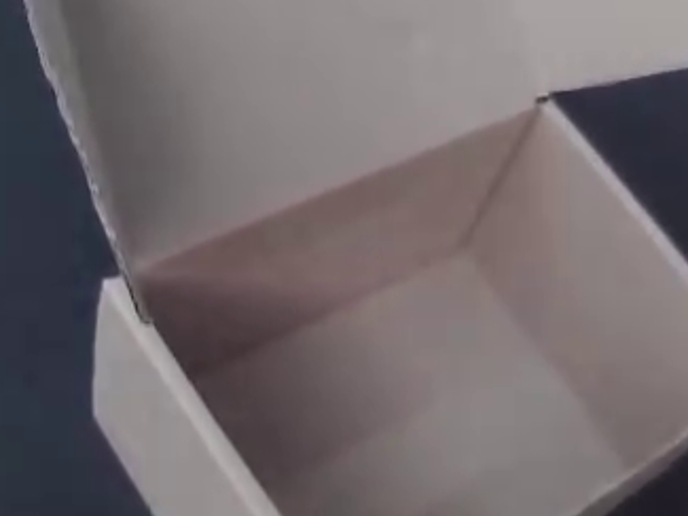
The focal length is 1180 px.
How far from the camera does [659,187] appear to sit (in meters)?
0.530

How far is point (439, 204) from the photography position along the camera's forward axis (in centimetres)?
42.0

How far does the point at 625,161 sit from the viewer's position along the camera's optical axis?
53.5 cm

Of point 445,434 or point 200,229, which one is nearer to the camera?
point 200,229

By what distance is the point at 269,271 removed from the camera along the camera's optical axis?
0.383m

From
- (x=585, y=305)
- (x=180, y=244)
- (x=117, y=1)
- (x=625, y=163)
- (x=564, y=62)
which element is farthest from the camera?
(x=625, y=163)

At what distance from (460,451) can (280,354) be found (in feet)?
0.247

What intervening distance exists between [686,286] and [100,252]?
216 mm

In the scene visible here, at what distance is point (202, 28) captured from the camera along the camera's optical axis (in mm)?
325

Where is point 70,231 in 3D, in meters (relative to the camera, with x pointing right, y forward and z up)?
(-0.104, 0.438, 0.010)

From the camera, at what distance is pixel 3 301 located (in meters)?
0.414

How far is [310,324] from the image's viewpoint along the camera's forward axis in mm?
438

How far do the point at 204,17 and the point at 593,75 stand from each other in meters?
0.139

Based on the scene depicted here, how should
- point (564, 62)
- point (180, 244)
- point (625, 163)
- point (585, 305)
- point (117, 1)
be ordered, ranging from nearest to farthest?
point (117, 1), point (180, 244), point (564, 62), point (585, 305), point (625, 163)

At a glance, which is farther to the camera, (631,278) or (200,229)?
(631,278)

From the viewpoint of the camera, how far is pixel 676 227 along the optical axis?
1.701ft

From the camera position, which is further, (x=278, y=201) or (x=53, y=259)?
(x=53, y=259)

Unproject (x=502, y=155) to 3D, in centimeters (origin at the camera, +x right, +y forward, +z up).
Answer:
(5.7, 42.0, 3.7)

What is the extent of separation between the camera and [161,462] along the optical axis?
343mm

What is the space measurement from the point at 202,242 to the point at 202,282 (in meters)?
0.023

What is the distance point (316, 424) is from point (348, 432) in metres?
0.012

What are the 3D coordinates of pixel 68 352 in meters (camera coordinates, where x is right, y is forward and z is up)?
(-0.098, 0.409, -0.034)

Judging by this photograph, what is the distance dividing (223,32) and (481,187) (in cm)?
14.0
